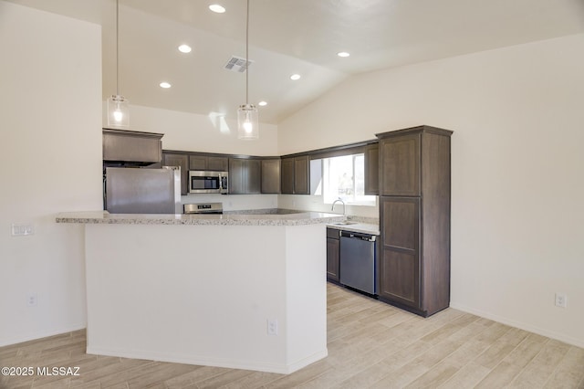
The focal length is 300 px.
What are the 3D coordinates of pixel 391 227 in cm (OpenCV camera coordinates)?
(124, 41, 366)

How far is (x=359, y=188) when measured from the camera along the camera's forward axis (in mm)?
4926

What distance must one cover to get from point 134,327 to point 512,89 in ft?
14.4

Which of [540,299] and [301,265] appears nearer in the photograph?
[301,265]

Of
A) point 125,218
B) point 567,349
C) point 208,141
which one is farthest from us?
point 208,141

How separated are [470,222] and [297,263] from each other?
7.80ft

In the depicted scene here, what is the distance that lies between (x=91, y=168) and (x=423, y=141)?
12.0ft

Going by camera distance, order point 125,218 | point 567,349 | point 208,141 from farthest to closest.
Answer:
point 208,141
point 567,349
point 125,218

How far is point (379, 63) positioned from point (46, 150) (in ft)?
13.2

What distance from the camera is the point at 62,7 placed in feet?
9.50

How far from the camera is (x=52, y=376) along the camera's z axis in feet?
7.53

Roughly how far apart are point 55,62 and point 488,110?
4.64 m

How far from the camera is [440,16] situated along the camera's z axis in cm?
263

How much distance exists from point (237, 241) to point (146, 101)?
12.9ft

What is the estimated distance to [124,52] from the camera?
3699mm

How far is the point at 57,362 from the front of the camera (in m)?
2.49

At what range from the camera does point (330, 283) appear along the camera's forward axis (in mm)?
4660

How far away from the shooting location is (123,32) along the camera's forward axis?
10.9 feet

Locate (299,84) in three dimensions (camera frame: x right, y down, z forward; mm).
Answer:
(131, -1860, 4996)

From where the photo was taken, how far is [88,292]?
8.50 feet

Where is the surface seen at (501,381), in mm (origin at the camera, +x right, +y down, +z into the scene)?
(1605, 1430, 2264)

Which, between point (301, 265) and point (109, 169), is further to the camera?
point (109, 169)
